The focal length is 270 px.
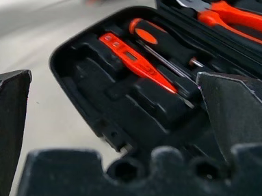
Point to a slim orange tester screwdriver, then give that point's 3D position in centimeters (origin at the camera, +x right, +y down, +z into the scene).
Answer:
[137,63], at (0.6, -3.3, 25.6)

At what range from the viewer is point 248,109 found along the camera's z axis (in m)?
0.076

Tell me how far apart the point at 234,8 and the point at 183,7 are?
51 millimetres

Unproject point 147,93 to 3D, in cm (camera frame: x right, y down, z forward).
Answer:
(1.4, -0.4, 23.6)

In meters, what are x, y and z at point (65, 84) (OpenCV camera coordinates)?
(-0.060, -0.012, 0.248)

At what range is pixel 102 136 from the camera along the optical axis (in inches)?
8.89

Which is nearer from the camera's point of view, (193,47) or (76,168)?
(76,168)

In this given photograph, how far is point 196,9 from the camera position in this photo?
0.966 feet

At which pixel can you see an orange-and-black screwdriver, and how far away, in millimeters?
(160, 42), 270 millimeters

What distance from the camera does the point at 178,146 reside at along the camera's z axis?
0.690ft

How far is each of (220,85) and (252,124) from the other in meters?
0.019

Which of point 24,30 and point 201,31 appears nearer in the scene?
point 201,31

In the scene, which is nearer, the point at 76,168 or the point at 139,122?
the point at 76,168

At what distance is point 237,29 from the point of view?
27.7cm

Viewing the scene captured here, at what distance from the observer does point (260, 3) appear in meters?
0.292

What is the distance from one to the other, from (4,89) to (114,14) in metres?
0.244

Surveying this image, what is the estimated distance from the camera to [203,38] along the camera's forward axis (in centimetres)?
26.1

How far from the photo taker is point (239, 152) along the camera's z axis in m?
0.056
